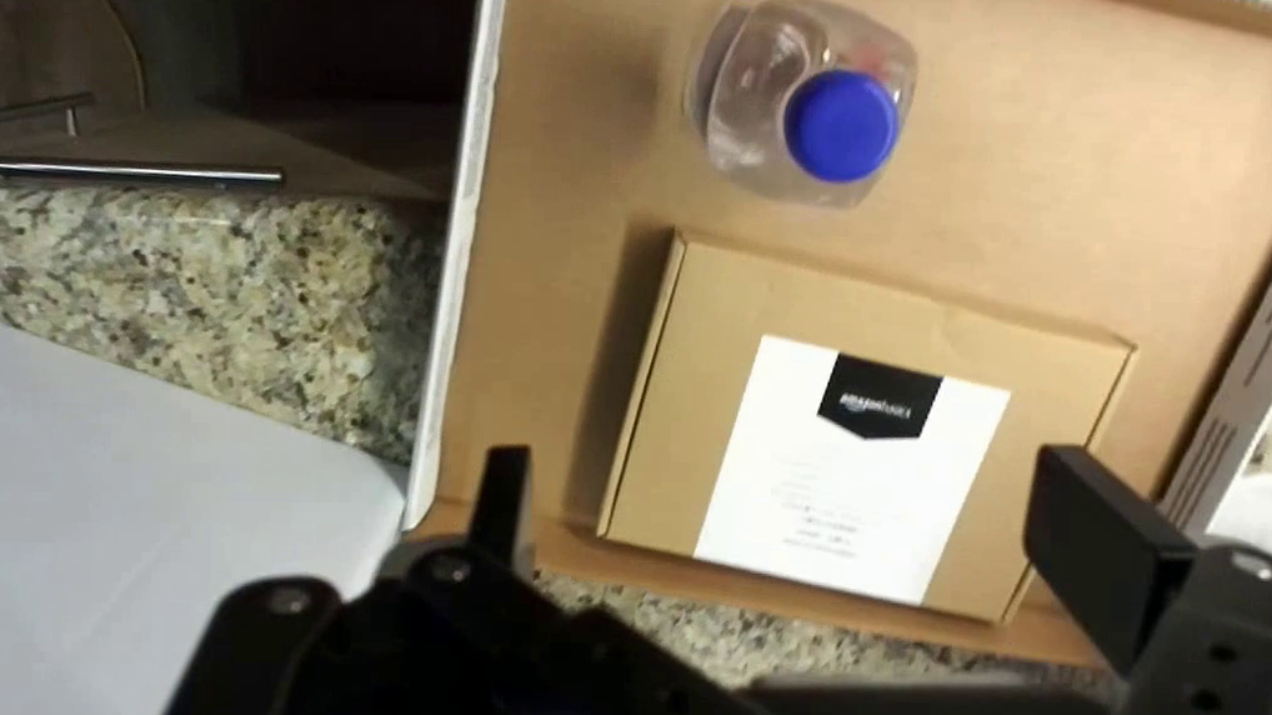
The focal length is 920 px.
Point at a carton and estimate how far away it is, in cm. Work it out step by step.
Pixel: (862, 430)
Edge pixels: (829, 588), (901, 285)
Size in the image = sqrt((901 - 829)^2 + (588 - 285)^2) = 311 px
Physical size: about 16.6 cm
Depth = focal length * physical size / size in the image = 920 * 16.6 / 311 = 49.1 cm
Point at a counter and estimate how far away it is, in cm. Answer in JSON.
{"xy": [223, 305], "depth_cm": 46.6}
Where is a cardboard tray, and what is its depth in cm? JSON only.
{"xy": [1035, 168], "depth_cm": 43.5}
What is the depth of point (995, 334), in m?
0.442
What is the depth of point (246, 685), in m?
0.095
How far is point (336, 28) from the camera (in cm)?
120.1
